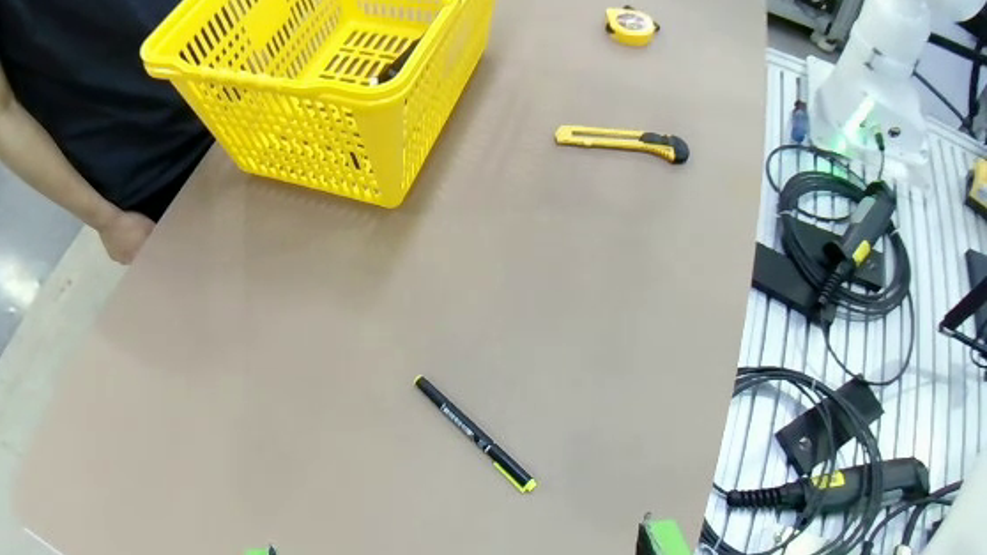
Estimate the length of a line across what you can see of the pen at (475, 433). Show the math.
Actual size ~ 13.2 cm
Opposite edges: (419, 377), (531, 489)
Size in pixels = sqrt((531 - 419)**2 + (489 - 377)**2) = 158 px
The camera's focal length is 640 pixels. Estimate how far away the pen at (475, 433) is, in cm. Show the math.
Distance = focal length * actual size / size in pixels = 640 * 13.2 / 158 = 53.5 cm
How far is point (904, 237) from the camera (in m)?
0.732
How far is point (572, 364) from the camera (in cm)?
53.8
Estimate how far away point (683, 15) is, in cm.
74.0
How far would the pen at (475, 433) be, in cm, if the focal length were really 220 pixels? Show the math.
Distance = focal length * actual size / size in pixels = 220 * 13.2 / 158 = 18.4 cm
